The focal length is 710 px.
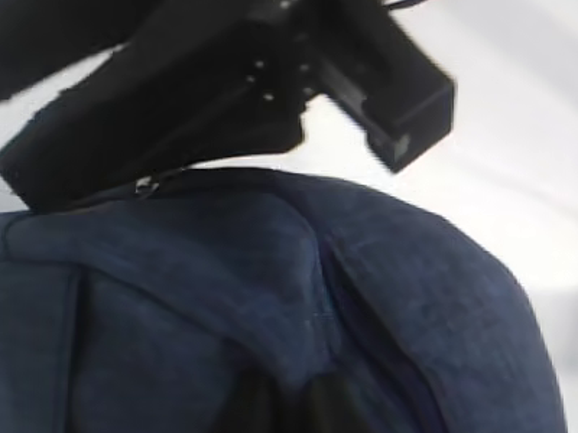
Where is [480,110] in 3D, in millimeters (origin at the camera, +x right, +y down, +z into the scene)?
(135, -75, 509)

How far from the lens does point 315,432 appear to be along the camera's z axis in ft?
0.314

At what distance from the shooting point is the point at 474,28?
0.529 metres

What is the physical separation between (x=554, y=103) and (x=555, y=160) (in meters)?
0.046

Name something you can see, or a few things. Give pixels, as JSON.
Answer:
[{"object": "bag", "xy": [175, 290]}]

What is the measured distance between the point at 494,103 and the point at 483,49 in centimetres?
4.2

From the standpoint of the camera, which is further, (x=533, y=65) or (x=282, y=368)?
(x=533, y=65)

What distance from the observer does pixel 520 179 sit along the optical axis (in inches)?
19.81

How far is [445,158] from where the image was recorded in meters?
0.486

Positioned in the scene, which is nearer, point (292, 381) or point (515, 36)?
point (292, 381)

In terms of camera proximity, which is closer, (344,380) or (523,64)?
(344,380)

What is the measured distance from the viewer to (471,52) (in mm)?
522

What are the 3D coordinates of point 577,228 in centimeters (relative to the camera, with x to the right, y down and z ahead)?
(20.3, 0.9, 50.7)

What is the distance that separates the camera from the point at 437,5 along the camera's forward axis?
1.717 feet

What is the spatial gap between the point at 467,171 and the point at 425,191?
3.8 cm

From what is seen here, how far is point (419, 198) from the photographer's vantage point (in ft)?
1.542

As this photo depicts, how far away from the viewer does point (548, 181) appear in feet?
1.676
